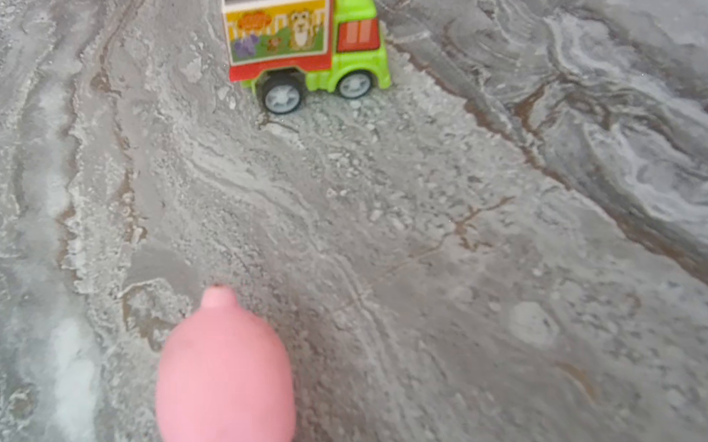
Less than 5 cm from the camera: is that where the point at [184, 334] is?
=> no
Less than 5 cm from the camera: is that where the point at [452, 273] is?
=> no
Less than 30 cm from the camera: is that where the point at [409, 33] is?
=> yes
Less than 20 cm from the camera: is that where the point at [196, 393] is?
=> yes
